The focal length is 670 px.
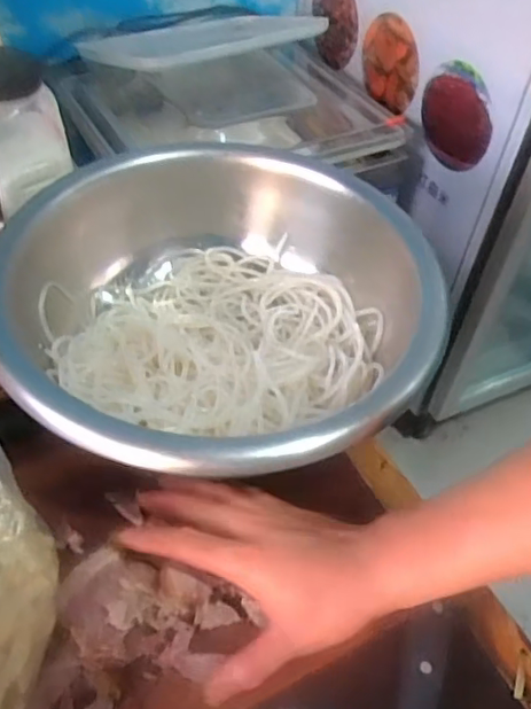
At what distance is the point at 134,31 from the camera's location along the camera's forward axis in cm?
129.5

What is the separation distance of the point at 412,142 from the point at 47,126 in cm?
67.2

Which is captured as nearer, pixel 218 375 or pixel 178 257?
pixel 218 375

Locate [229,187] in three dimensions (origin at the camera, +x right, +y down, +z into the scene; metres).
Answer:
(-0.033, -0.156, 0.631)

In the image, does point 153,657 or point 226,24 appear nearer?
point 153,657

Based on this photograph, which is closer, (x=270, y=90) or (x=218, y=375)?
(x=218, y=375)

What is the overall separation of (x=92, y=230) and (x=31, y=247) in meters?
0.055

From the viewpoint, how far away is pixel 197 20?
4.397 ft

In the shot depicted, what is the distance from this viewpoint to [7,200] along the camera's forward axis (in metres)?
0.639

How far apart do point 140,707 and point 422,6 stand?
1084 mm

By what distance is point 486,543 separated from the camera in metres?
0.394

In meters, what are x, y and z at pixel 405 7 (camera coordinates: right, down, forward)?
(0.232, -0.576, 1.120)

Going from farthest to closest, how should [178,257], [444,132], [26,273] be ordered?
1. [444,132]
2. [178,257]
3. [26,273]

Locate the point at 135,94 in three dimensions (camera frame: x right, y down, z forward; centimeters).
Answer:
(-23.0, -46.1, 119.8)

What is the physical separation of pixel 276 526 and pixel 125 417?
133 mm

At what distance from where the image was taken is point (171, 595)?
0.443 meters

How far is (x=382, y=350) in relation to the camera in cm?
58.6

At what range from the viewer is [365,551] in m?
0.418

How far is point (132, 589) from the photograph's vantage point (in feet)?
1.474

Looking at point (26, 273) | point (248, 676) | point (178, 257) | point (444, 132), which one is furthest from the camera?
point (444, 132)

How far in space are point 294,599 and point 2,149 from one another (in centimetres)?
47.0

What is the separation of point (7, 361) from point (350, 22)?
110.8 cm

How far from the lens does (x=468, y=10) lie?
1.073m
